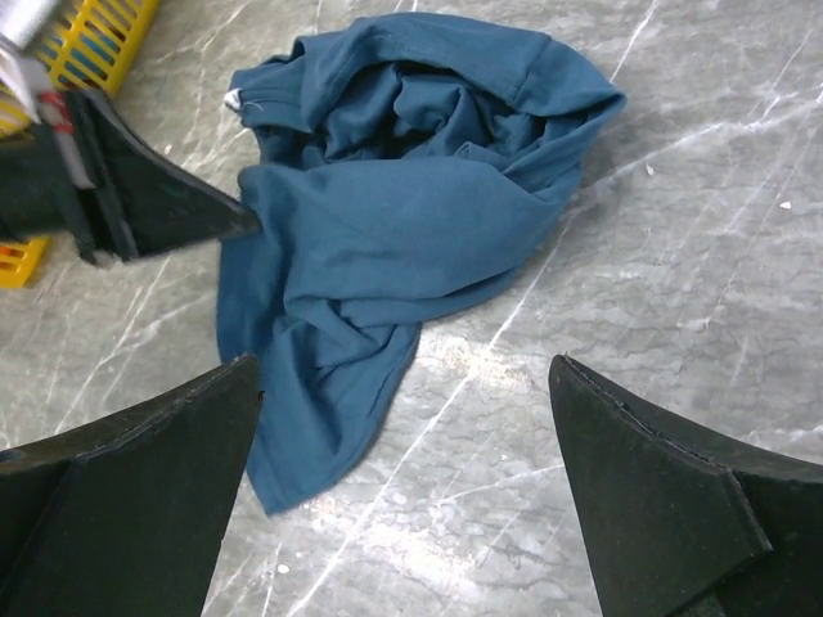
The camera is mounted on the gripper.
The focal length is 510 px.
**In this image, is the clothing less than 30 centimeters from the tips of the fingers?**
Yes.

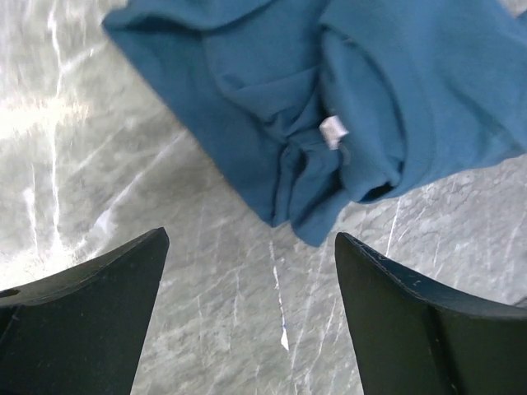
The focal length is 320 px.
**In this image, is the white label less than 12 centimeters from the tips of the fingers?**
Yes.

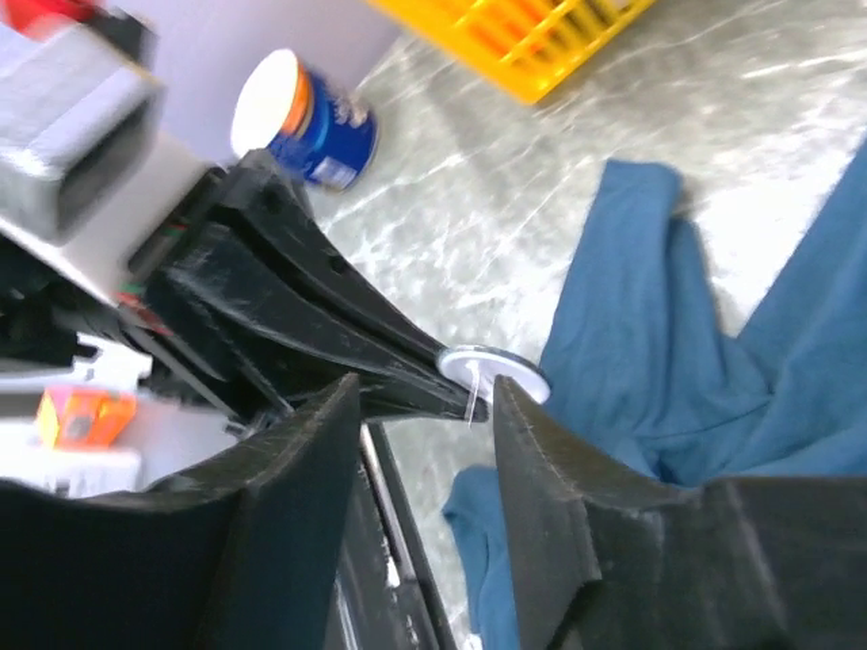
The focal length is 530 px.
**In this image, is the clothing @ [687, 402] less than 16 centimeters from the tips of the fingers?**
No.

